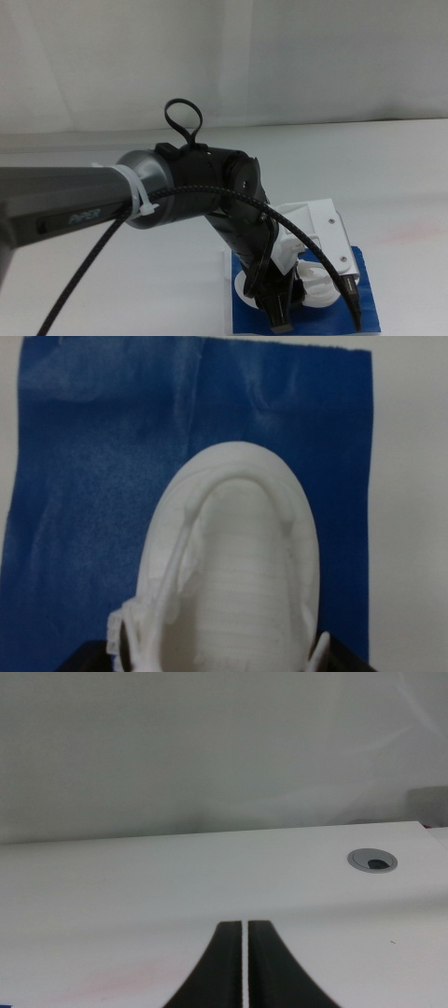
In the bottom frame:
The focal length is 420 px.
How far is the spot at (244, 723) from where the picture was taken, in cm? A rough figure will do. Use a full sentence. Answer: The estimated depth of the spot at (244, 723) from the camera is 57 cm.
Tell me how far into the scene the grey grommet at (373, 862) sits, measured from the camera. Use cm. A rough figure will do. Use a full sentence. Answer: The camera sees the grey grommet at (373, 862) at a depth of 53 cm.
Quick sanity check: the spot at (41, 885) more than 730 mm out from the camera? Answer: no
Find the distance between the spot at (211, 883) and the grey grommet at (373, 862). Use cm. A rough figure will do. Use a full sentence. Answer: The grey grommet at (373, 862) lies at a distance from the spot at (211, 883) of about 21 cm.
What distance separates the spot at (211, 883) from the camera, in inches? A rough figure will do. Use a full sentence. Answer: The spot at (211, 883) has a depth from the camera of 20 in.
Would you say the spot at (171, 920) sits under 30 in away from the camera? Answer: yes
